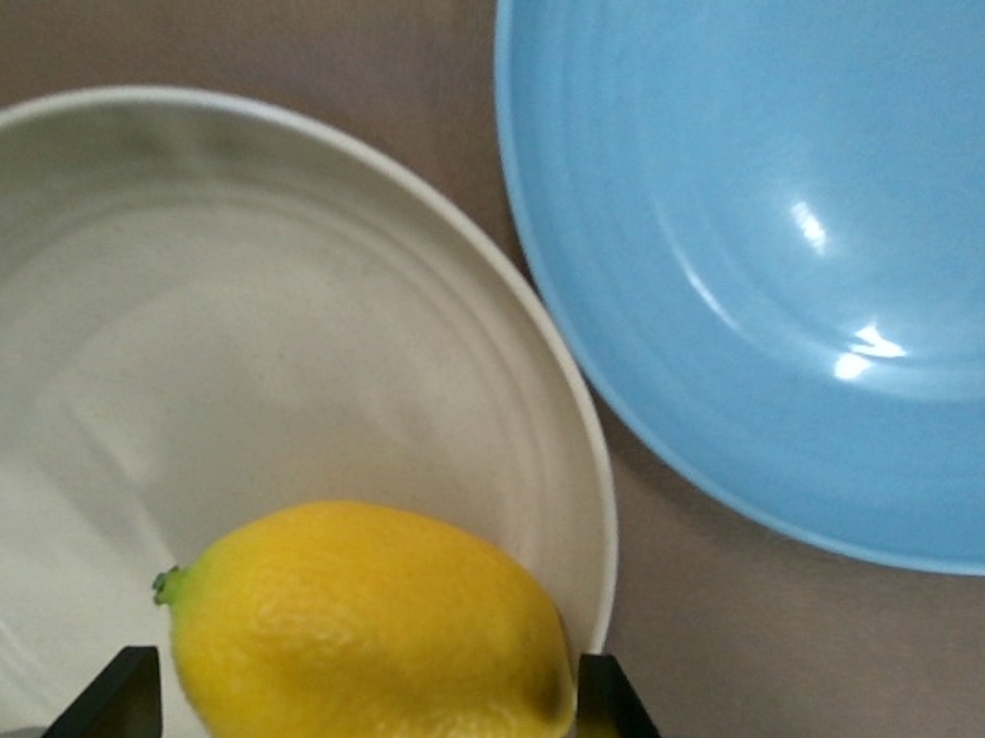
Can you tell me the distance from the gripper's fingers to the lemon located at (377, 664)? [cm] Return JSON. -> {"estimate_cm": 3.7}
